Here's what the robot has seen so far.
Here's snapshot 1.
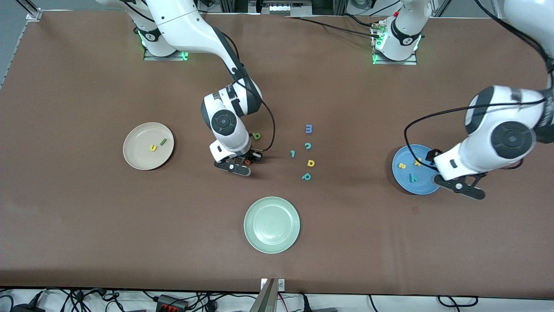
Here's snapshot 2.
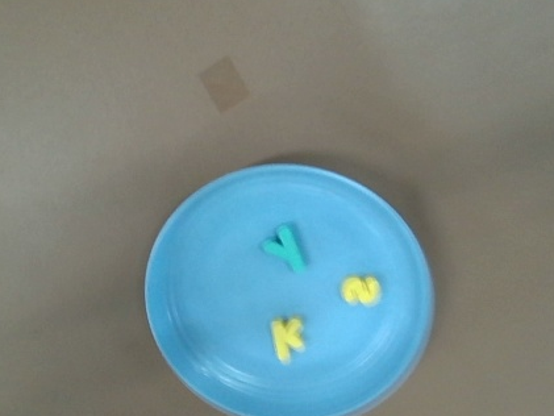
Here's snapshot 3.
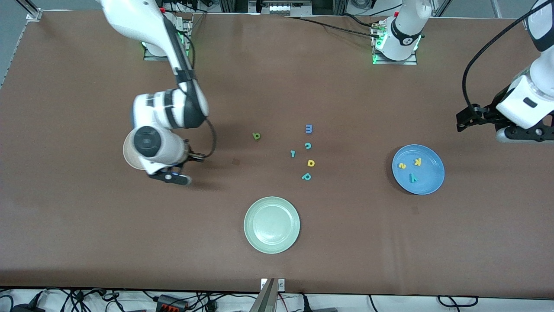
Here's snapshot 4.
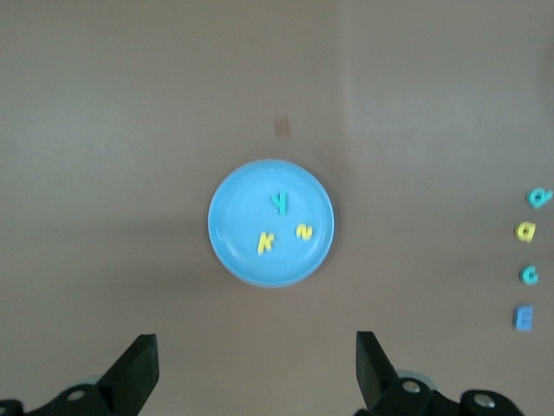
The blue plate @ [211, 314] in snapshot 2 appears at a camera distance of 37.7 cm.
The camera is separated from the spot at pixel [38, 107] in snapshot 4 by 54.2 cm.
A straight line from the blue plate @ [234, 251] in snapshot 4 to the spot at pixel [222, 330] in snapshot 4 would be 14.4 cm long.
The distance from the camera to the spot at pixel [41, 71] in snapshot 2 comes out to 34.3 cm.
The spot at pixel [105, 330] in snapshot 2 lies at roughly 39.3 cm from the camera.
